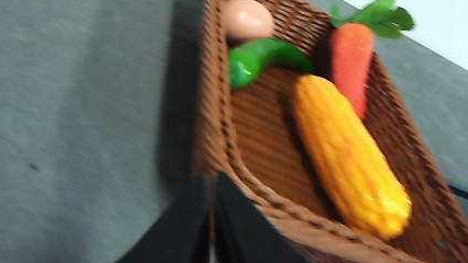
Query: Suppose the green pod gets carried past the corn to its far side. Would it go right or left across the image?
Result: right
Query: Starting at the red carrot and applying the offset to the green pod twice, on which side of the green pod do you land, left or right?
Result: left
